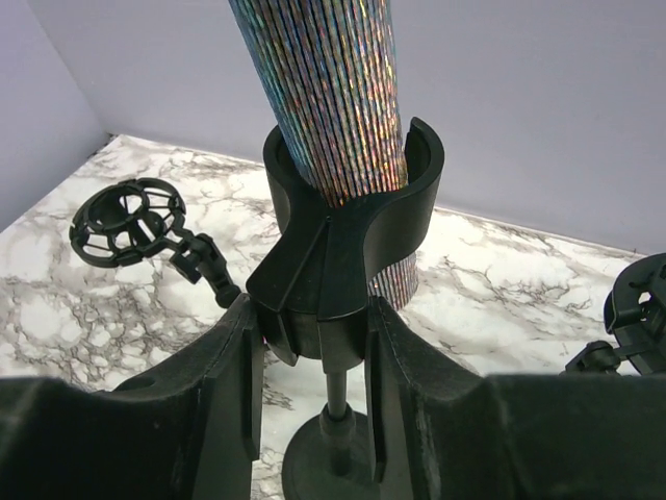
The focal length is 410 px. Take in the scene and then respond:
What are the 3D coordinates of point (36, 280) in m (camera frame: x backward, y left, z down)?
(-0.558, 0.413, 0.039)

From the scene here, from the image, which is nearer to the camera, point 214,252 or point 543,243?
point 214,252

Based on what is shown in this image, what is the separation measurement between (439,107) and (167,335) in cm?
42.2

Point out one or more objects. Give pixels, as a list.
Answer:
- stand (334, 401)

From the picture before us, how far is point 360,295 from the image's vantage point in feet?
0.372

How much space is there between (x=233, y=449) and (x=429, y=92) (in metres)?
0.466

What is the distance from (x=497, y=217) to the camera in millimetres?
561

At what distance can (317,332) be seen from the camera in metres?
0.115

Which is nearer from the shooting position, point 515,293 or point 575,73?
point 575,73

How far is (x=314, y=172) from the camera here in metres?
0.133

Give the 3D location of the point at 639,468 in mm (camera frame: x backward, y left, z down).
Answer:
(-29, -22, 16)

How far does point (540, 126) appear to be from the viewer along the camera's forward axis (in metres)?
0.447

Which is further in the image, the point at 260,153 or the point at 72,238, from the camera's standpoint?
the point at 260,153

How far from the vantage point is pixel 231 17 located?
1.652 ft

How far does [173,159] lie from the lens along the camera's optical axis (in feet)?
2.317

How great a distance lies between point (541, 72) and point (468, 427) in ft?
1.500

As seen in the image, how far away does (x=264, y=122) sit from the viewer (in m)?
0.615

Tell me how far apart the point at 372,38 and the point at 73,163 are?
2.709 ft
